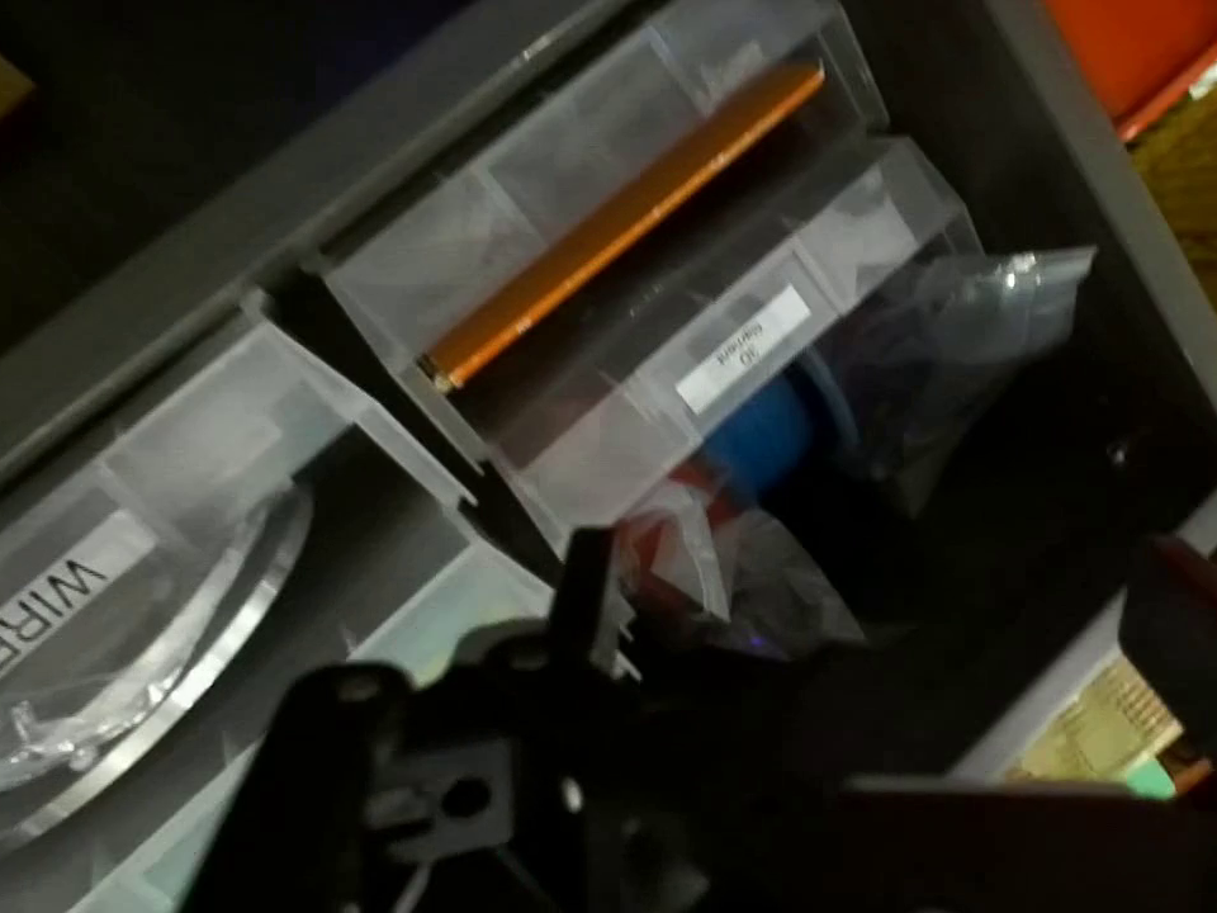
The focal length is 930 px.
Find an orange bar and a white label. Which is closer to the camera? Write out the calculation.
Orange bar: at (631, 223), depth ≈ 41.6 cm
White label: at (742, 349), depth ≈ 46.5 cm
Compare the depths: 41.6 < 46.5
Answer: orange bar
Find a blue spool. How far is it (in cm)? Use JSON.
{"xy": [763, 436], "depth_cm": 56.7}
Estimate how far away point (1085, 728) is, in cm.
49.6
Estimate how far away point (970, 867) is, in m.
0.079
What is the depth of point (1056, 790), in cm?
9.5
